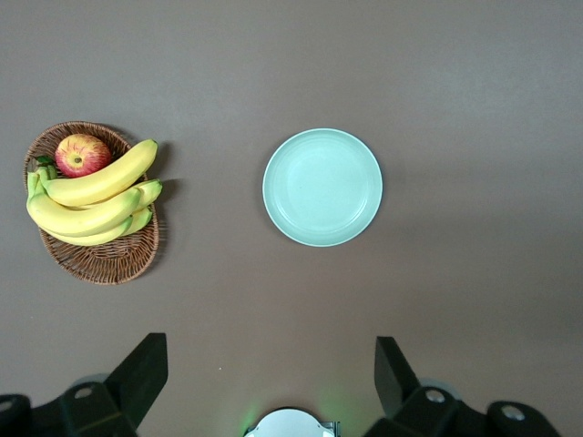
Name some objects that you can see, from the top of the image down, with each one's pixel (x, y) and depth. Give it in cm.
1. red apple: [78, 155], 53.0 cm
2. yellow banana: [118, 176], 52.6 cm
3. turquoise plate: [322, 187], 60.8 cm
4. yellow banana: [150, 190], 55.0 cm
5. yellow banana: [48, 214], 52.1 cm
6. yellow banana: [141, 218], 57.1 cm
7. yellow banana: [117, 230], 54.8 cm
8. brown wicker basket: [120, 260], 63.7 cm

